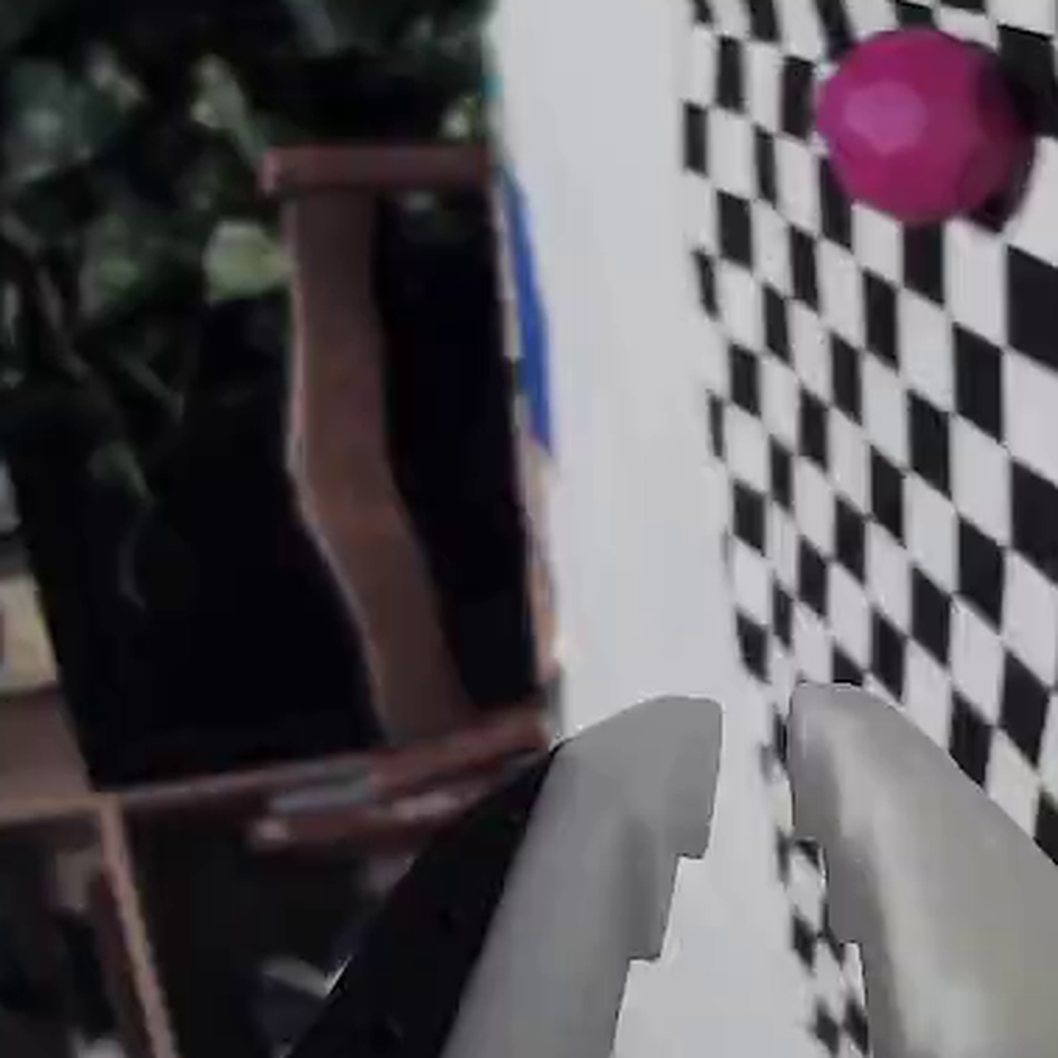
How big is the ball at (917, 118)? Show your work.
Actual size ~ 3.2 cm
Endpoints: (890, 35), (950, 216)
Apparent size = sqrt((950 - 890)**2 + (216 - 35)**2) = 191 px
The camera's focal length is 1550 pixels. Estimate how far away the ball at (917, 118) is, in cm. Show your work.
Distance from the camera = focal length * actual size / apparent size = 1550 * 3.2 / 191 = 26.0 cm
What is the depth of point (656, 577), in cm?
51.7
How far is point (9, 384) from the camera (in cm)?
98.5
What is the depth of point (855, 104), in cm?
24.3
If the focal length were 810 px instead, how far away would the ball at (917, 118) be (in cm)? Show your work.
Distance from the camera = focal length * actual size / apparent size = 810 * 3.2 / 191 = 13.6 cm
